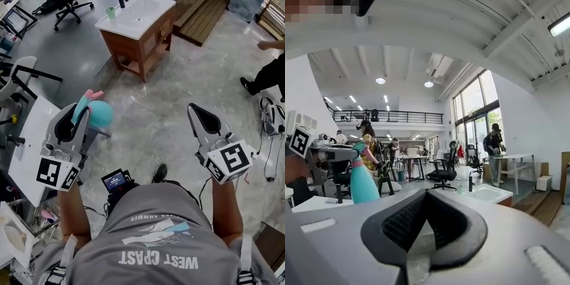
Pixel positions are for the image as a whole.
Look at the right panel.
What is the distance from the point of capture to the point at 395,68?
569.2cm

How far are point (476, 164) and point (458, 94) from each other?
4773 millimetres

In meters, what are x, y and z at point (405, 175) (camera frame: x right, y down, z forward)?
(-0.727, 1.071, 3.295)

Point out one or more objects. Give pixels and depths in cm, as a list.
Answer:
- bottle (363,182): 24.4 cm

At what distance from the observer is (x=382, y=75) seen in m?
6.264

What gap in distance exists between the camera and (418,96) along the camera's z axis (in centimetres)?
730.7

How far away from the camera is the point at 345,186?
5.620 feet

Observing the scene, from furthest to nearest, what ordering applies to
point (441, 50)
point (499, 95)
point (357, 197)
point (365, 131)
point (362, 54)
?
point (362, 54)
point (499, 95)
point (365, 131)
point (441, 50)
point (357, 197)

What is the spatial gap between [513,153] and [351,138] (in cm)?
1060.9

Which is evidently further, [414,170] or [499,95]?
[414,170]

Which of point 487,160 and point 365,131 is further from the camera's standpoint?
point 487,160

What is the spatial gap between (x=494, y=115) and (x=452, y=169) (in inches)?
124.82

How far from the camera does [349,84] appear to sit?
19.554 ft

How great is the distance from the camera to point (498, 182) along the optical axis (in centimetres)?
201.3

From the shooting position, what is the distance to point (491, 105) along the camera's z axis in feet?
12.472

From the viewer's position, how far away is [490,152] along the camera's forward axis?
2425mm

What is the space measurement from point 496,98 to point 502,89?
64.8 centimetres

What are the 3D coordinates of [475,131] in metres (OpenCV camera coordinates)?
(2.360, -0.552, 4.907)
